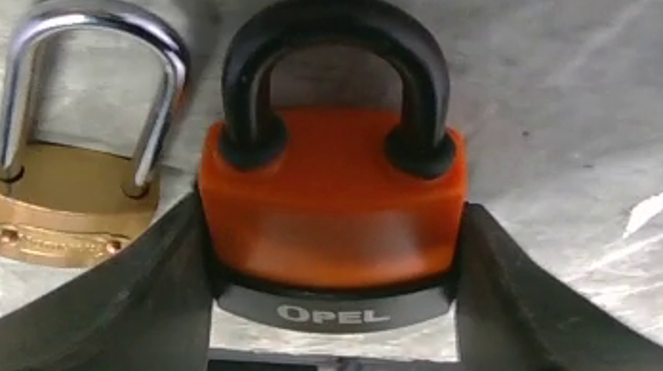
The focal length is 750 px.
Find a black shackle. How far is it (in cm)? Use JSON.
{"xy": [353, 19], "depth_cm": 9.6}
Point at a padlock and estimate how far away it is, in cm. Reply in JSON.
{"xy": [65, 206], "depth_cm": 12.8}
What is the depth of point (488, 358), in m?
0.10
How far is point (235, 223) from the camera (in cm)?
11.9
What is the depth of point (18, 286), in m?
0.19
